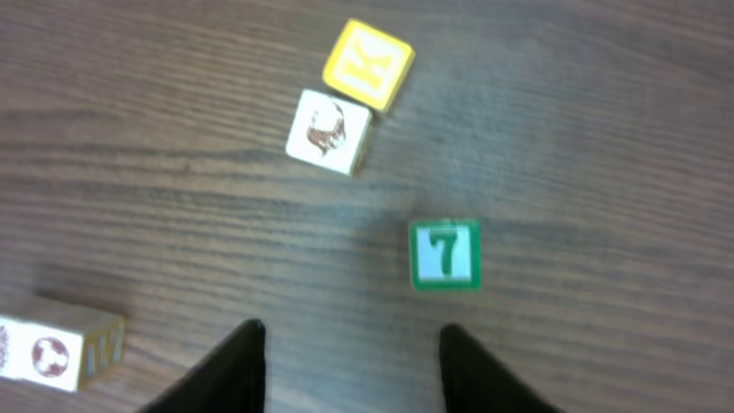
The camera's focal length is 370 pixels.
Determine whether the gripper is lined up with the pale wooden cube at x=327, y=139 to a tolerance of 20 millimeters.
nope
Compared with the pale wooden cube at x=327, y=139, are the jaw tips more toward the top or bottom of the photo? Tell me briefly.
The jaw tips are closer to the bottom edge than the pale wooden cube at x=327, y=139.
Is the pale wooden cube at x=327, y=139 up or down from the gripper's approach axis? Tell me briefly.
Shift up.
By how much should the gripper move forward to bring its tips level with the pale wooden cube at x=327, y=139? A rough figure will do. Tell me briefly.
About 85 millimeters, forward only.
